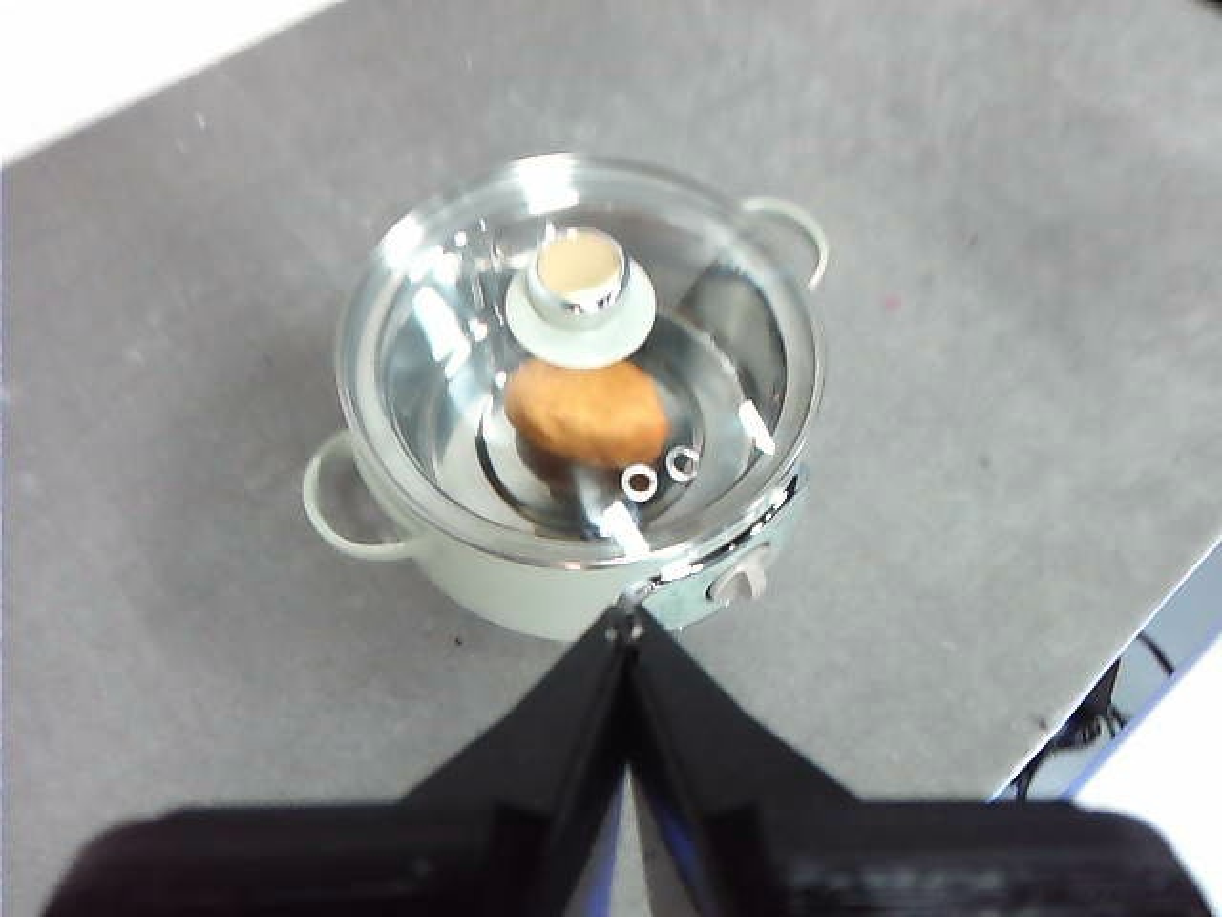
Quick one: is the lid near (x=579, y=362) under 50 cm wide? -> yes
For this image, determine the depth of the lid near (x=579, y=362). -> Its depth is about 39.3 cm.
